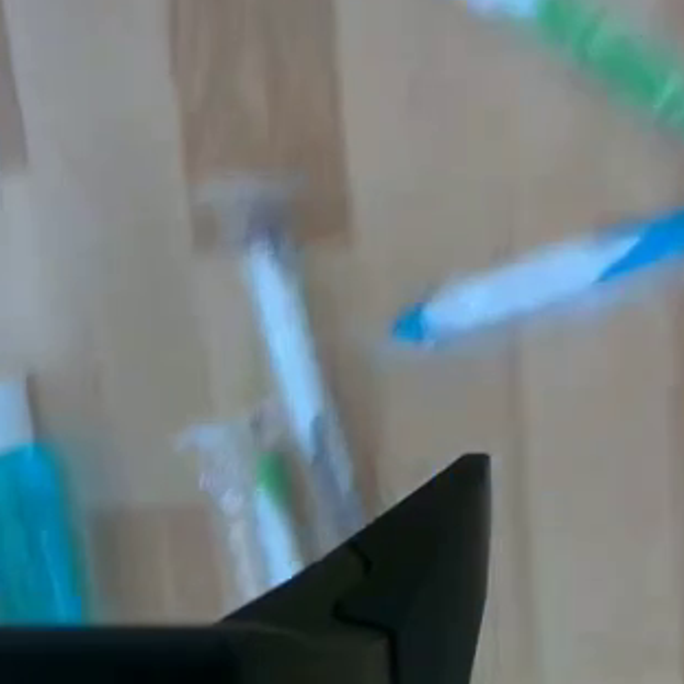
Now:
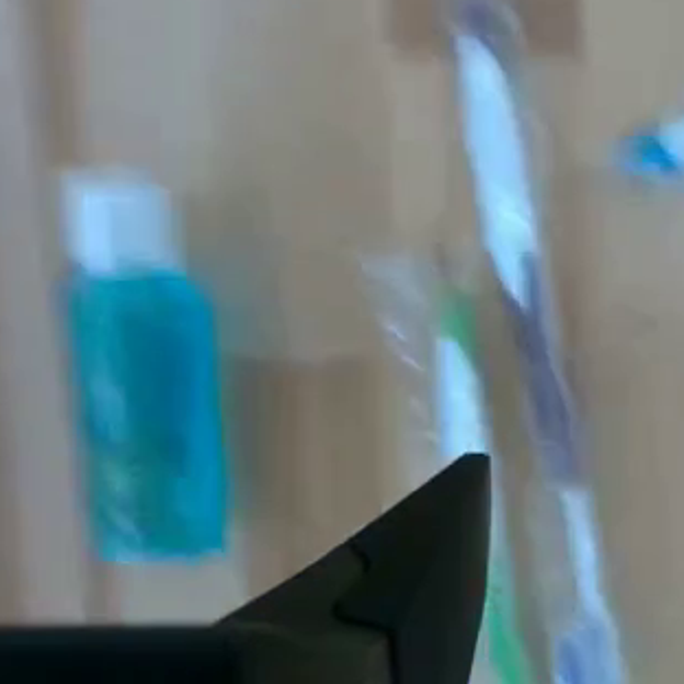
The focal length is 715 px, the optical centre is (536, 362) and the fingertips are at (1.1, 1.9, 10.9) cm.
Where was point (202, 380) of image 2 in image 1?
[52, 531]
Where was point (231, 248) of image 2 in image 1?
[76, 426]
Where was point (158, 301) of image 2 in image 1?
[11, 474]
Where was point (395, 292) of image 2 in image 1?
[213, 452]
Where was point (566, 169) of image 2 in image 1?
[349, 340]
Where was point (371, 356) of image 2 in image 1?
[196, 505]
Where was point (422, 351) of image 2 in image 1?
[239, 499]
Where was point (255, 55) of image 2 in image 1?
[84, 268]
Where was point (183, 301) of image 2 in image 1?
[32, 473]
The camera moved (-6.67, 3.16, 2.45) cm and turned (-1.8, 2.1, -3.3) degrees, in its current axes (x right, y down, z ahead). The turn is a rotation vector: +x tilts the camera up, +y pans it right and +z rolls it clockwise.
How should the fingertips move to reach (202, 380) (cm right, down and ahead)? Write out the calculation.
Same point in image 1: (52, 531)
Lens distortion: small
Without the rotation = (52, 531) rotated by (1.8, -2.1, 3.3) degrees = (8, 482)
Shift in x = 8 − 202 = -194 px
Pixels from centre = 8 − 536 = -528 px
Depth = (focal length × move right − pixels from centre × move ahead) / shift = (715 × (-6.67) − (-528) × 2.45) / (-194) = (-4769.05 − (-1293.6)) / (-194) = -3475.45 / (-194) = 17.9 cm
Right of the camera = (x − centre x) × depth / focal length = (202 − 536) × 17.9 / 715 = -8.4 cm
Down from the camera = (y − centre y) × depth / focal length = (380 − 362) × 17.9 / 715 = 0.5 cm
From the fingertips = (right, down, depth) − fingertips = (-8.4, 0.5, 17.9) − (1.1, 1.9, 10.9) = (-9.5, -1.4, 7.0) cm
Between the fingers? no
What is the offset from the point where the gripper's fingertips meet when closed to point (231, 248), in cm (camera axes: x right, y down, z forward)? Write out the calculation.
Same point in image 1: (76, 426)
Lens distortion: small
Without the rotation = (76, 426) rotated by (1.8, -2.1, 3.3) degrees = (37, 377)
Shift in x = 37 − 231 = -194 px
Pixels from centre = 37 − 536 = -499 px
Depth = (focal length × move right − pixels from centre × move ahead) / shift = (715 × (-6.67) − (-499) × 2.45) / (-194) = (-4769.05 − (-1222.55)) / (-194) = -3546.5 / (-194) = 18.3 cm
Right of the camera = (x − centre x) × depth / focal length = (231 − 536) × 18.3 / 715 = -7.8 cm
Down from the camera = (y − centre y) × depth / focal length = (248 − 362) × 18.3 / 715 = -2.9 cm
From the fingertips = (right, down, depth) − fingertips = (-7.8, -2.9, 18.3) − (1.1, 1.9, 10.9) = (-8.9, -4.8, 7.4) cm
Between the fingers? no
